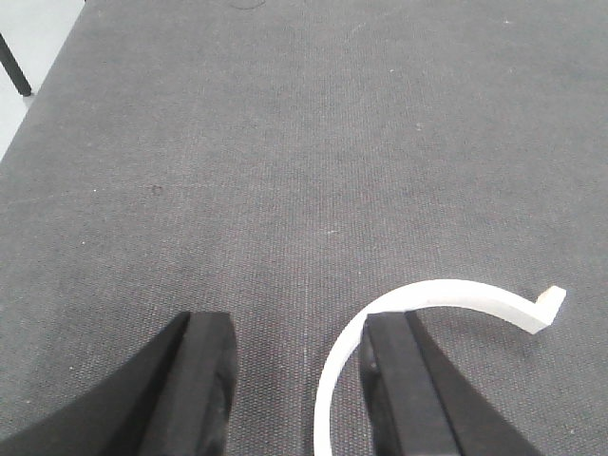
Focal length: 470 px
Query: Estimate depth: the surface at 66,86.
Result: 0.423 m.
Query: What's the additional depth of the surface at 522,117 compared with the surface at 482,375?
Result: 0.125 m.
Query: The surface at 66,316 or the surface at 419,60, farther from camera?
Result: The surface at 419,60.
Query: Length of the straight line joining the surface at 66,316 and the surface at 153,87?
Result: 0.218 m.
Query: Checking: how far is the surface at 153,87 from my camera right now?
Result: 0.420 m.
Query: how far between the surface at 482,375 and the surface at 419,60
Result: 0.291 m.
